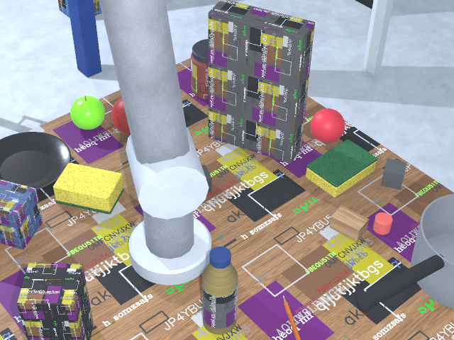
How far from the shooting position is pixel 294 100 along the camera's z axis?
1.30 meters

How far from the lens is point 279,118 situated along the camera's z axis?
4.403 feet

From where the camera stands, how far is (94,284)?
1.18 meters

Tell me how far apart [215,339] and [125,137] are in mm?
500

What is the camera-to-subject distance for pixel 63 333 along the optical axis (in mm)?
1024

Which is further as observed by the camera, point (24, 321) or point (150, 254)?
point (150, 254)

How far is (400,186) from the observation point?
134.7cm

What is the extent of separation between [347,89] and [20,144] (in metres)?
1.48

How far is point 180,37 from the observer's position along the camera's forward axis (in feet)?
9.39

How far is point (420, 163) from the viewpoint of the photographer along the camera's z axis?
2.34 m

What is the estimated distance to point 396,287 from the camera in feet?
3.43

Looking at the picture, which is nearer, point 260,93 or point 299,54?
point 299,54

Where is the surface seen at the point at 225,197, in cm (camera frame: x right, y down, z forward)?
(-0.2, 4.9, 133.1)

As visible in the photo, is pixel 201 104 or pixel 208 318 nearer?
pixel 208 318

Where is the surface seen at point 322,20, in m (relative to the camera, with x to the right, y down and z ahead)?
(0.381, -0.596, 2.966)

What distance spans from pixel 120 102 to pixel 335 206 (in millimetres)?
451

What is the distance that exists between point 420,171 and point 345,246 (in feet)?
0.81
